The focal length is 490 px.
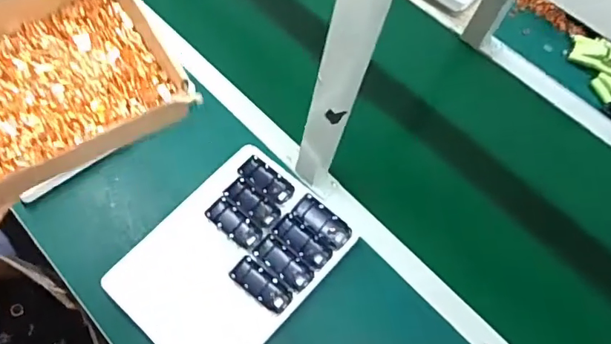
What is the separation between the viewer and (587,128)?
0.97 metres

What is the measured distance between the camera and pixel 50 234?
2.376 ft

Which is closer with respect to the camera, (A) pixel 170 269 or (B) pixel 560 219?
(A) pixel 170 269

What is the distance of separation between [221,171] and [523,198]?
0.53m

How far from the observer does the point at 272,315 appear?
0.70 m

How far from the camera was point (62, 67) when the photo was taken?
43.7cm

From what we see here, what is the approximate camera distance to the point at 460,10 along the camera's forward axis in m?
1.02

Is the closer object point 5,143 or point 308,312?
point 5,143

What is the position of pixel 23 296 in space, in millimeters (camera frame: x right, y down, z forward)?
(-707, 311, 1102)

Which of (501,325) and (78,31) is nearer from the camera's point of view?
(78,31)

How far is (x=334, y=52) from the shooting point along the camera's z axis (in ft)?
1.89

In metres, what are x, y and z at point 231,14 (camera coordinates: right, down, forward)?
(-0.159, -0.323, 1.019)

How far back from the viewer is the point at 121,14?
0.46 m

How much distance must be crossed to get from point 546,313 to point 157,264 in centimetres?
70.3

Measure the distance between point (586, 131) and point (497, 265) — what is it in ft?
0.92

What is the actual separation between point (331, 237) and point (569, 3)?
430 mm

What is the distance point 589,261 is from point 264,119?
583 mm

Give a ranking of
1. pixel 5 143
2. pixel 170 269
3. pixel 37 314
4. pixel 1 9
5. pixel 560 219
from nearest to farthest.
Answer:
pixel 5 143, pixel 1 9, pixel 170 269, pixel 560 219, pixel 37 314

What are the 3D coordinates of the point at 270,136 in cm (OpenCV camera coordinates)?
(-6.5, -6.0, 85.1)

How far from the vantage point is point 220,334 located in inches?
27.06

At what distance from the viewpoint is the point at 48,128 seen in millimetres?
400

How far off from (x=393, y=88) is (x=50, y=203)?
25.74 inches

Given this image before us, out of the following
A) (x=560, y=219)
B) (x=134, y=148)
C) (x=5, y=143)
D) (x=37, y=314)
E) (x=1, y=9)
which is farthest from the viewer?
(x=37, y=314)
